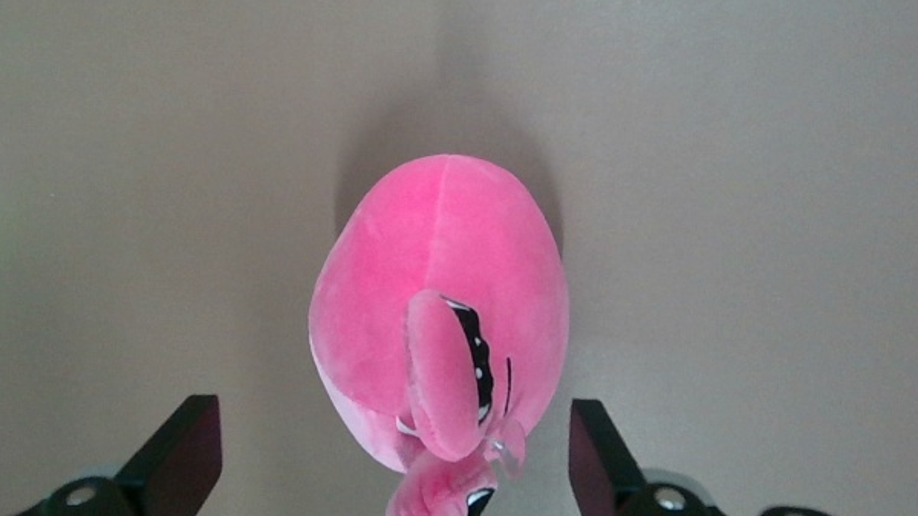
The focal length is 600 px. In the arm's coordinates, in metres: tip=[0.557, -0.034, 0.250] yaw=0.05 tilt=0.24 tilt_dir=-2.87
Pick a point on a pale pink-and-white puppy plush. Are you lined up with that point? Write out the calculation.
Pale pink-and-white puppy plush: pixel (439, 305)
Going straight down, the gripper lands at: (436, 364)
Error right in the picture ≈ -0.003 m
Error up in the picture ≈ 0.016 m
Picture right, in the arm's axes = (cos(yaw), sin(yaw)) = (cos(0.05), sin(0.05)) = (0.999, 0.050)
Picture up, in the arm's axes = (-sin(yaw), cos(yaw)) = (-0.050, 0.999)
Move = error right * picture right + error up * picture up = -0.003 * (0.999, 0.050) + 0.016 * (-0.050, 0.999) = (-0.004, 0.016) m
Target = tip + move = (0.557, -0.034) + (-0.004, 0.016) = (0.553, -0.018) m
Distance to move = sqrt((-0.004)^2 + 0.016^2) = 0.016 m
Lined up (within 0.02 m)? 0.016 < 0.02, so yes
